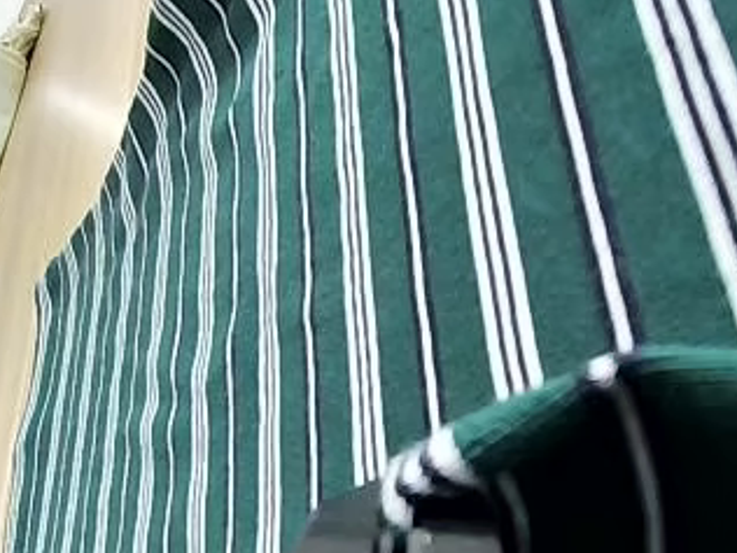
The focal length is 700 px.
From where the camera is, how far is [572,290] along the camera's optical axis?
0.114m

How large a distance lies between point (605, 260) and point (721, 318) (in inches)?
0.83

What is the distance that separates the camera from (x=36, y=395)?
0.342 m

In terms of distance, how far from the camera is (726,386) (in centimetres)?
6.7

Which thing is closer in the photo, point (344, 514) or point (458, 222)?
point (344, 514)

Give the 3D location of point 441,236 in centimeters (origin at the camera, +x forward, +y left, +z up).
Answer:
(15.1, -1.5, 0.8)

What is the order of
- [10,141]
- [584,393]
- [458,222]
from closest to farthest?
[584,393]
[458,222]
[10,141]

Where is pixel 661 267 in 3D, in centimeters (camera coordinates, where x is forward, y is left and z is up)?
(11.0, -4.5, 0.1)

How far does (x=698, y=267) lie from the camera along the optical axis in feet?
0.353

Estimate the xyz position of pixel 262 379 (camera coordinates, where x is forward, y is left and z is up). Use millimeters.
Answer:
(192, 29, -28)

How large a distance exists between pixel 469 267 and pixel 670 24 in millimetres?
51

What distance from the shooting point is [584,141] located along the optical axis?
5.19 inches

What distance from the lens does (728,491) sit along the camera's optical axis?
0.068 meters

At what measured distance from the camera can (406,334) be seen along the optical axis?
0.150m

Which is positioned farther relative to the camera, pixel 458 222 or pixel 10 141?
pixel 10 141

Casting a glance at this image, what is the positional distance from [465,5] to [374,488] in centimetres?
12.3

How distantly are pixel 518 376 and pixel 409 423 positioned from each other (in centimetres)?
4.1

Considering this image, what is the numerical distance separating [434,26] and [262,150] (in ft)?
0.278

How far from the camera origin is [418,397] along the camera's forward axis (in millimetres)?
140

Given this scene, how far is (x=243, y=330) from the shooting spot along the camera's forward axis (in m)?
0.216

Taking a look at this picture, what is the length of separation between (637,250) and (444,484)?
6.0cm

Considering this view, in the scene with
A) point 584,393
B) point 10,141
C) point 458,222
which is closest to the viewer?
point 584,393
